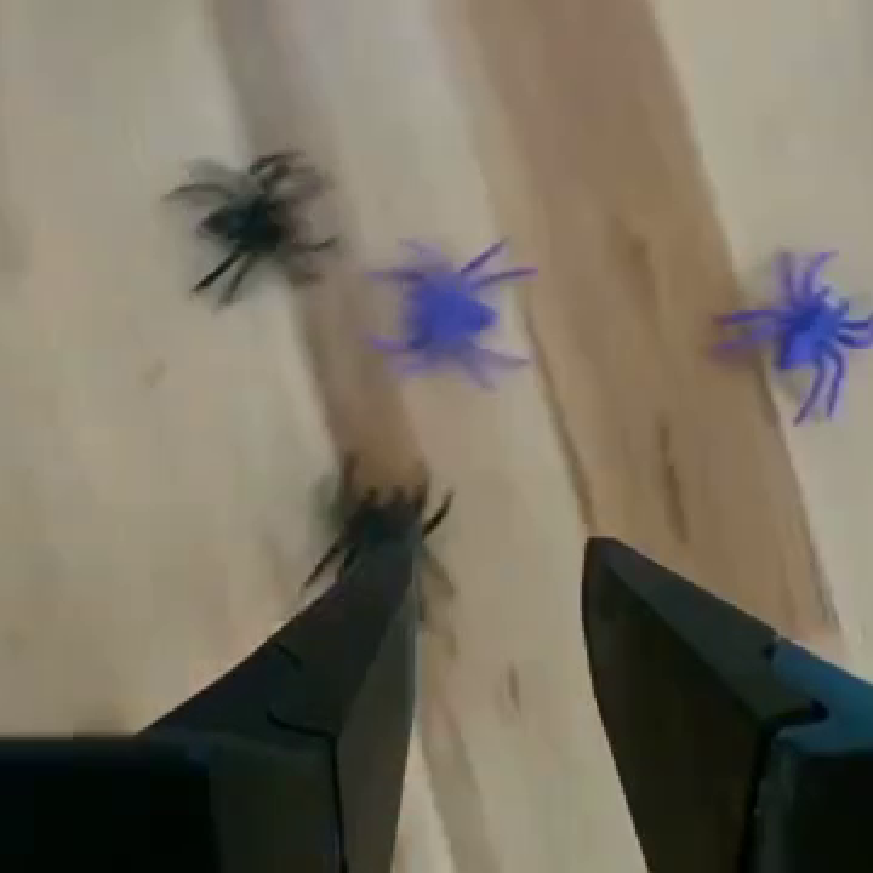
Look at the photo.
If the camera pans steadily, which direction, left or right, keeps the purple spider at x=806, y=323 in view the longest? Right
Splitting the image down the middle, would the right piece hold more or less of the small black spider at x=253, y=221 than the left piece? Less
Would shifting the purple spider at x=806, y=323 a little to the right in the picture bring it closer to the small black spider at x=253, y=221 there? No
